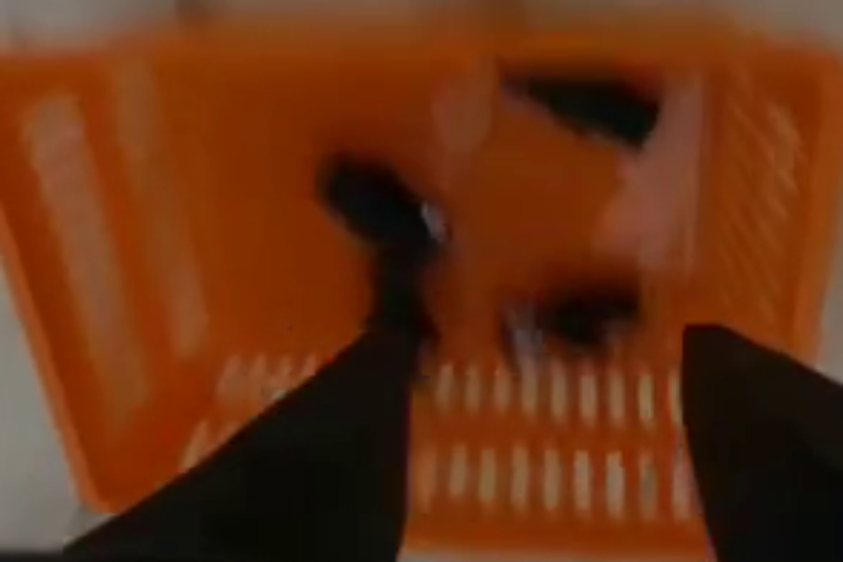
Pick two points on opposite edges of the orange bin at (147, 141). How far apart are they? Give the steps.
Physical span ≈ 14.9 cm
Edge pixels: (12, 289), (821, 289)
Apparent span = 821 − 12 = 809 px
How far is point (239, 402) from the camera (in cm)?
23.2
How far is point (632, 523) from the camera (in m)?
0.194
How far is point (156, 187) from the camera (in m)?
0.215
